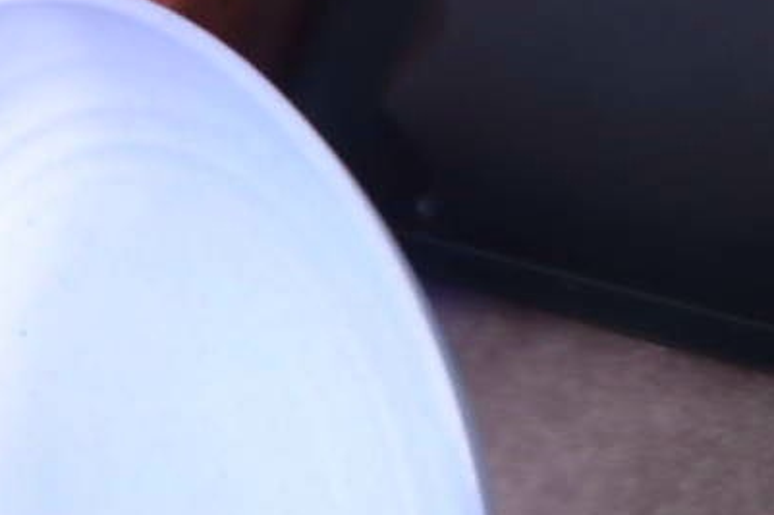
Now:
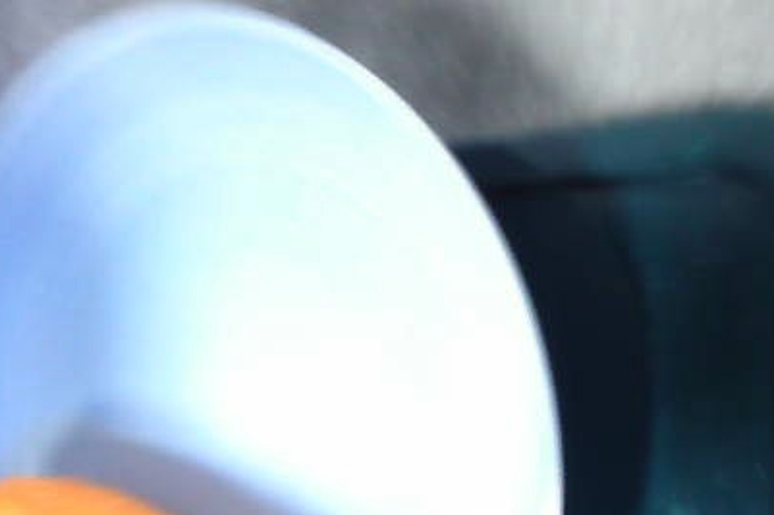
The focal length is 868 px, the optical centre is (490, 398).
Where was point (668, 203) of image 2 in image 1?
out of view
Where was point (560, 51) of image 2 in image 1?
out of view
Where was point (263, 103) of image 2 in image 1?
out of view
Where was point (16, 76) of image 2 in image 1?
out of view
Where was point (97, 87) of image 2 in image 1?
out of view
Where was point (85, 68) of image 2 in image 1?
out of view
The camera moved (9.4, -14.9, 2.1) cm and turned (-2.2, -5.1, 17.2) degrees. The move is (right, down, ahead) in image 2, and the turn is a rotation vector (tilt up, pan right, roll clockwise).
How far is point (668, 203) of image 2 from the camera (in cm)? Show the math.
Match in image 1: out of view, so can't triangulate
Depth by eye ≈ 17.2 cm
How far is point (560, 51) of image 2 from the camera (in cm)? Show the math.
Match in image 1: out of view, so can't triangulate
Depth by eye ≈ 18.4 cm
